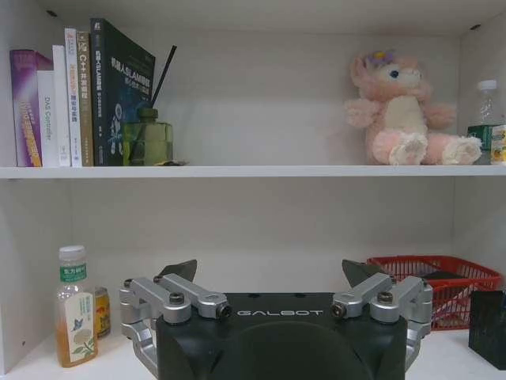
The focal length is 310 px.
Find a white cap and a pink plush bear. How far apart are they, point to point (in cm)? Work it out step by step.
White cap: pixel (73, 252), depth ≈ 54.3 cm
Pink plush bear: pixel (394, 110), depth ≈ 66.8 cm
Offset across the image ≈ 68.2 cm
Depth offset = 66.8 - 54.3 = 12.5 cm
Straight-line distance = √(offset across the image² + depth offset²) = √(68.2² + 12.5²) = 69.3 cm
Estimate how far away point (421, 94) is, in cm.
67.6
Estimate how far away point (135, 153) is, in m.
0.625
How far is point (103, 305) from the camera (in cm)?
63.1
